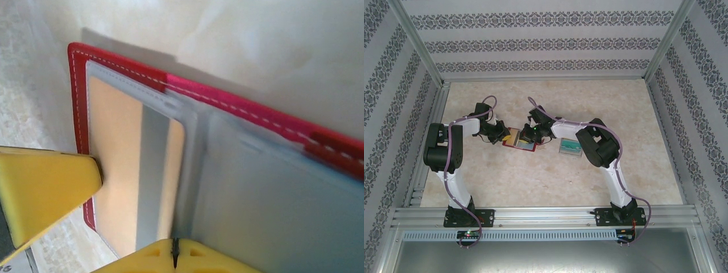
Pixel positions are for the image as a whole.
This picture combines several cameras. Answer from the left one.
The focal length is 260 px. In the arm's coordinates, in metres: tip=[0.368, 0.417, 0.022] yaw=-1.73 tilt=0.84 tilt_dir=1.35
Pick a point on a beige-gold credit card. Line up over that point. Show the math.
Beige-gold credit card: at (112, 146)
Where the gripper would land: (191, 242)
Gap right in the image ≈ -0.044 m
Gap up in the image ≈ 0.027 m
Image right, in the arm's axes = (cos(yaw), sin(yaw)) = (cos(-1.73), sin(-1.73)) = (-0.159, -0.987)
Image up, in the arm's axes = (-sin(yaw), cos(yaw)) = (0.987, -0.159)
Move = gap right × image right + gap up × image up = -0.044 × (-0.159, -0.987) + 0.027 × (0.987, -0.159) = (0.034, 0.039) m
New position = tip + move = (0.368, 0.417) + (0.034, 0.039) = (0.402, 0.456) m
Distance to move = √(0.034² + 0.039²) = 0.052 m
Lined up already (within 0.02 m)? 0.052 ≥ 0.02, so no
